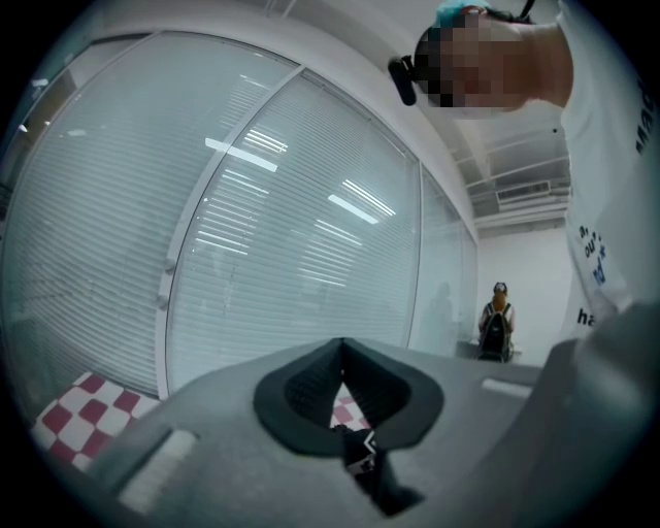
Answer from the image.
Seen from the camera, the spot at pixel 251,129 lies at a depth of 19in.
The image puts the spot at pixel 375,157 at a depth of 34in.
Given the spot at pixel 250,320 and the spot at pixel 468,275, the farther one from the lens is the spot at pixel 468,275.
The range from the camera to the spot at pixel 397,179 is 38in.
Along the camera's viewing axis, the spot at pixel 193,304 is 15in out.
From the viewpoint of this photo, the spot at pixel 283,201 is 22in away.
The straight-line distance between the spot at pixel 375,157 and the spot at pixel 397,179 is 9in.
